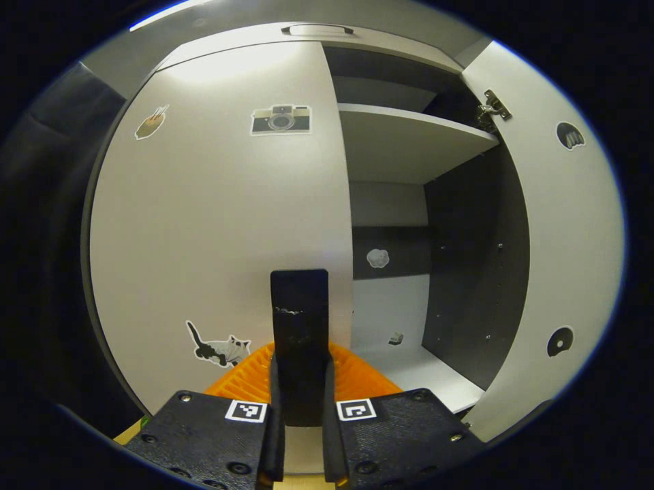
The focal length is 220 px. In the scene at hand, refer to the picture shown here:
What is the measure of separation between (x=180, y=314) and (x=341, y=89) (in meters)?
0.462

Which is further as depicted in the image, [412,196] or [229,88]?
[412,196]

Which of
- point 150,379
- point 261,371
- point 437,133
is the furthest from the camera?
point 437,133

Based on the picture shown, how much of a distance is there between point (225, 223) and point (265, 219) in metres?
0.029

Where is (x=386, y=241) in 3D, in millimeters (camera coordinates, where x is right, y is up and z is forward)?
(130, 9, 462)

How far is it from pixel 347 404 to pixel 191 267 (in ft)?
0.453

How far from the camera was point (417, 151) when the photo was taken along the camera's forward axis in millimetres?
290

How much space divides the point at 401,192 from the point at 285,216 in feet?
1.290

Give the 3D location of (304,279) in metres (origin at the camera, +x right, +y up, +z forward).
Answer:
(-0.011, -0.020, 0.111)

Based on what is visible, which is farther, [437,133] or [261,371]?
[437,133]

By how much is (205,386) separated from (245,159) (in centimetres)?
22.0

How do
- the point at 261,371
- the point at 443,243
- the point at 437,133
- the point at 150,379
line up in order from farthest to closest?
the point at 443,243
the point at 437,133
the point at 150,379
the point at 261,371

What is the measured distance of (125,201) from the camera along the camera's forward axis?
0.125m

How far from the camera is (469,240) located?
32.1 cm

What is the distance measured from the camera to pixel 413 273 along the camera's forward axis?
46.6cm

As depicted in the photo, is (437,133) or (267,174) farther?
(437,133)

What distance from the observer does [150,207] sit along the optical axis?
0.423ft

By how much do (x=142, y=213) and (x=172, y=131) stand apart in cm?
9.0

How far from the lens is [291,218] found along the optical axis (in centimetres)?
14.3

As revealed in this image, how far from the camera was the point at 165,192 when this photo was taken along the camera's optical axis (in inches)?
5.18

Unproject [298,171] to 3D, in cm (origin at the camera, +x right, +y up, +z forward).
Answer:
(-1.9, 5.9, 14.5)

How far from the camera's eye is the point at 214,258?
13.5 cm

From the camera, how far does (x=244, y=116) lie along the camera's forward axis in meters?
0.142
